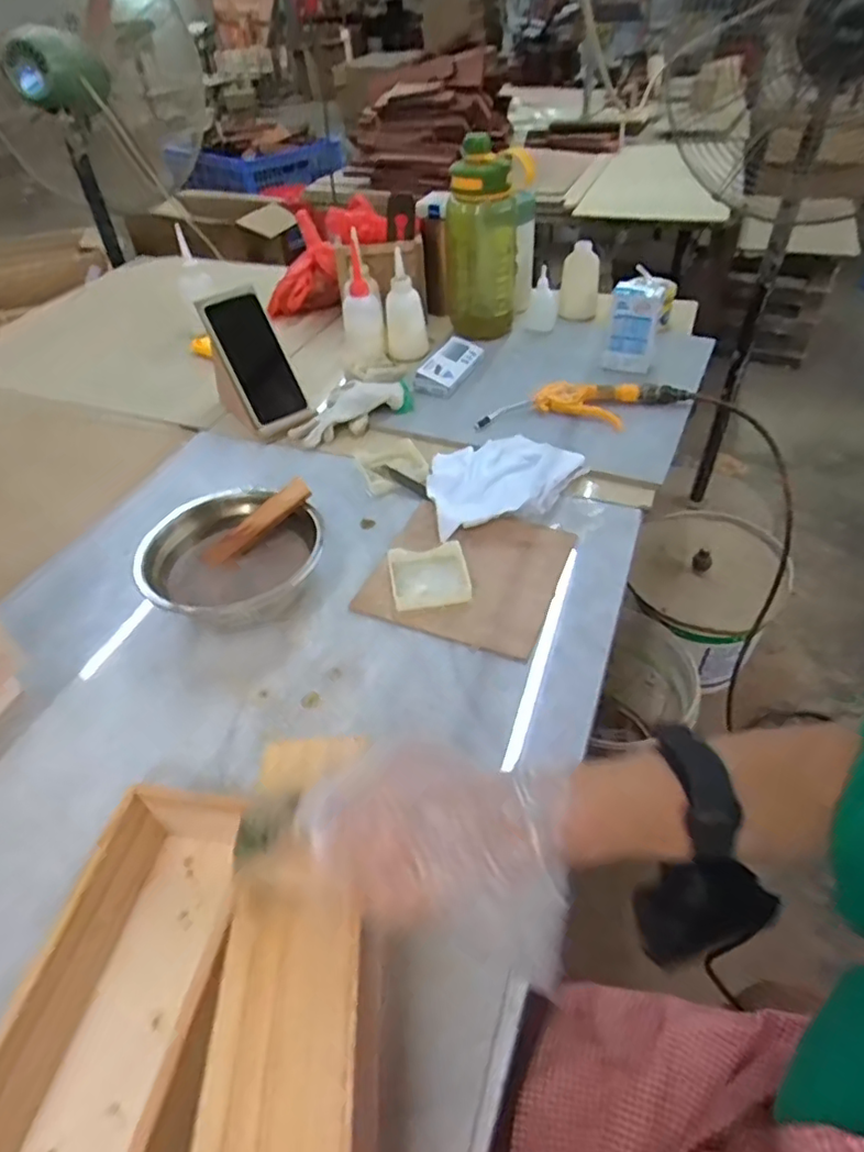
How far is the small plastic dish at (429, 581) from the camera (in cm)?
61.9
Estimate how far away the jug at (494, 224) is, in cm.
96.1
